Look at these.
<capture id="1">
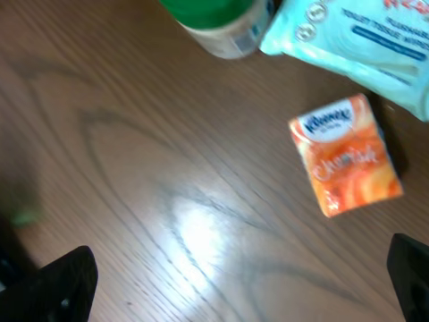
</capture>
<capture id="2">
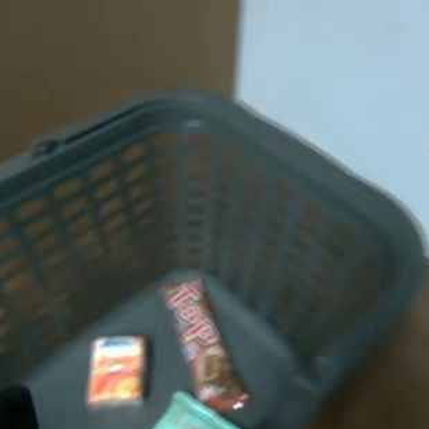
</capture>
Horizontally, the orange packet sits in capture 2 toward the left.
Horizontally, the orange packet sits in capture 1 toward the right.
